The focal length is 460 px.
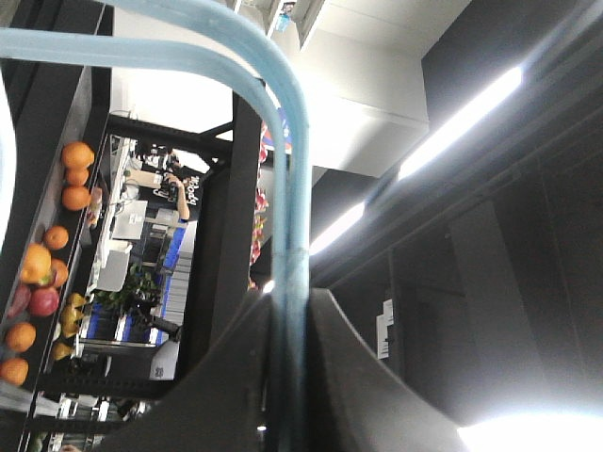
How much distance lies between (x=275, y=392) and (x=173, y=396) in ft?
0.111

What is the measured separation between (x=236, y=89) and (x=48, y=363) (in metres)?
1.702

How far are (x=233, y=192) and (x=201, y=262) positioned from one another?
1.856 ft

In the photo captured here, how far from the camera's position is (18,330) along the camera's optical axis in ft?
4.017

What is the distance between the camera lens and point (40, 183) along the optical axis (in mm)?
1040

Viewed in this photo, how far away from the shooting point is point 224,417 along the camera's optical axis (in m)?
0.065

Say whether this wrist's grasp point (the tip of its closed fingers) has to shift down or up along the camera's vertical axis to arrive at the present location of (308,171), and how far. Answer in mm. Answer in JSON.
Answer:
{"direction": "up", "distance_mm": 39}

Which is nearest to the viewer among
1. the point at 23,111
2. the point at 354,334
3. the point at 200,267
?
the point at 354,334

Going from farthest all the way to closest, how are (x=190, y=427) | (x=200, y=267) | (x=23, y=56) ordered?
(x=200, y=267)
(x=23, y=56)
(x=190, y=427)

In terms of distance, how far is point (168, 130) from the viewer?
79.63 inches

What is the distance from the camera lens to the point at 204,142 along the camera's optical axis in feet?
6.795

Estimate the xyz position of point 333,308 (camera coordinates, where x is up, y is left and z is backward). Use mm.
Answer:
(-23, -10, -105)

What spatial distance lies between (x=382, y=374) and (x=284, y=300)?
1.27 inches

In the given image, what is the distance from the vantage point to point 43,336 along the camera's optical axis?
1454 millimetres

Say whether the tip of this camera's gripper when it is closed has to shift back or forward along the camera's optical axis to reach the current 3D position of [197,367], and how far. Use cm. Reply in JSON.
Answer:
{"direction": "back", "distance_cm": 3.9}

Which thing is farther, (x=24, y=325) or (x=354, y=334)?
(x=24, y=325)

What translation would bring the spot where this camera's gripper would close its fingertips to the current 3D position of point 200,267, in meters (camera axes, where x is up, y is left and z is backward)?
(-0.240, 0.388, -1.882)

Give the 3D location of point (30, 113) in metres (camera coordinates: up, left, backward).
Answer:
(0.216, 0.611, -1.105)

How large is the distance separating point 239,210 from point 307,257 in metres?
1.465

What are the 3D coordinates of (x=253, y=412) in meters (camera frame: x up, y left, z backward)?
(-0.030, 0.005, -0.068)

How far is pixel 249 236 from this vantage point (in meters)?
1.520

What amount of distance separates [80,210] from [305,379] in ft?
5.939

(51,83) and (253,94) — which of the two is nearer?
(253,94)

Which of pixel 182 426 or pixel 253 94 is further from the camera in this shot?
pixel 253 94

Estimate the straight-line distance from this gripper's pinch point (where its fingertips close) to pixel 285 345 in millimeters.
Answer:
19

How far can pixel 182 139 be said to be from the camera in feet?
6.693

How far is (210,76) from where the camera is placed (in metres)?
0.143
